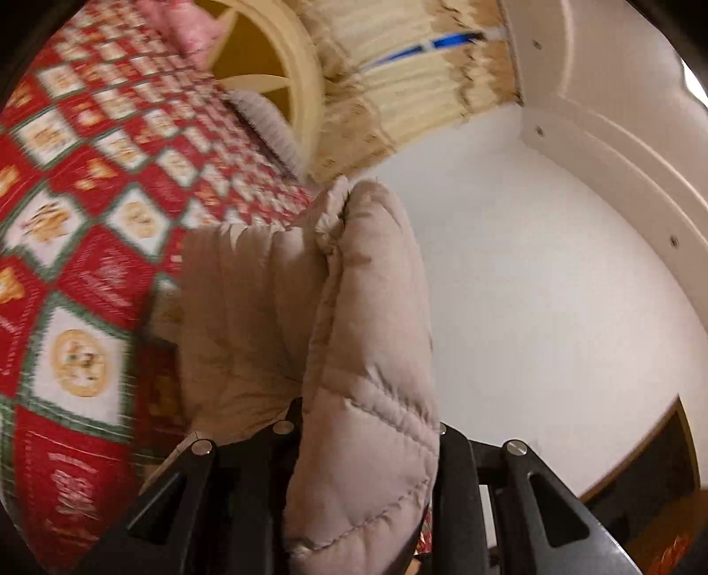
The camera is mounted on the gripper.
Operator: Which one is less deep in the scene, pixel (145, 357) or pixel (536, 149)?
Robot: pixel (145, 357)
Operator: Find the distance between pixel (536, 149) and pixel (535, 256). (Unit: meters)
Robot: 1.25
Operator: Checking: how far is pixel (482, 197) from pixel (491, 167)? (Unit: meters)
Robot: 0.40
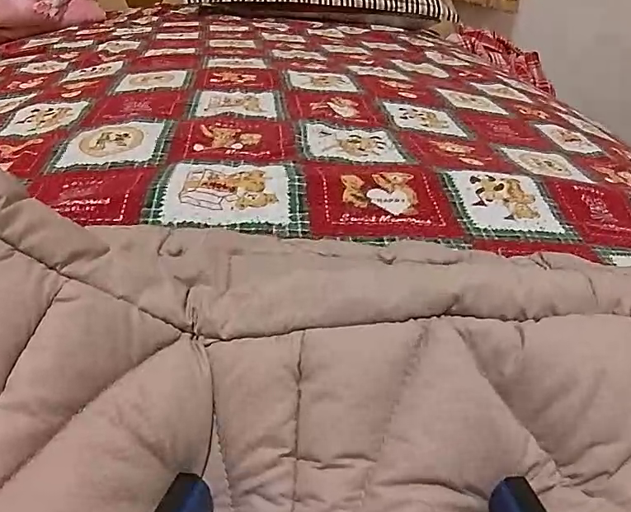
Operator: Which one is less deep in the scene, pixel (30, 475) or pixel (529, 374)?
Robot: pixel (30, 475)
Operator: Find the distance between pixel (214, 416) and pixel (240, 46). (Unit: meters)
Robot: 0.73
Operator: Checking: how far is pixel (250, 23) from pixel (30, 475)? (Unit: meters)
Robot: 1.04
